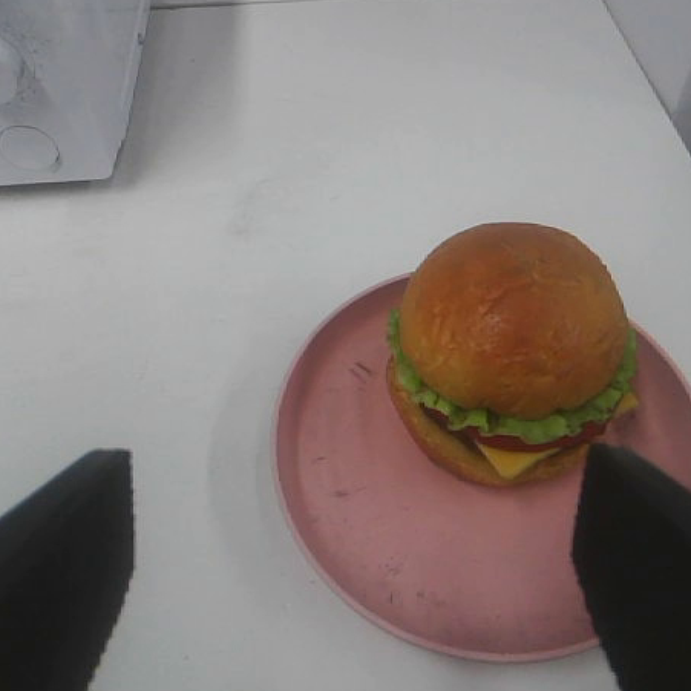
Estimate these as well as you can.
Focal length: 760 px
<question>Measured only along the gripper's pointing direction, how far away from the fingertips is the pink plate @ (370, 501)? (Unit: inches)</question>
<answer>8.0</answer>
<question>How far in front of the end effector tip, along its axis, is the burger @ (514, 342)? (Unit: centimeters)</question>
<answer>17.7</answer>
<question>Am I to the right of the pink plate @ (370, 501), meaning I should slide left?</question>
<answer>No.</answer>
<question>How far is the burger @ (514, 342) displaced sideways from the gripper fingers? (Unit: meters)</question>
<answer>0.067 right</answer>
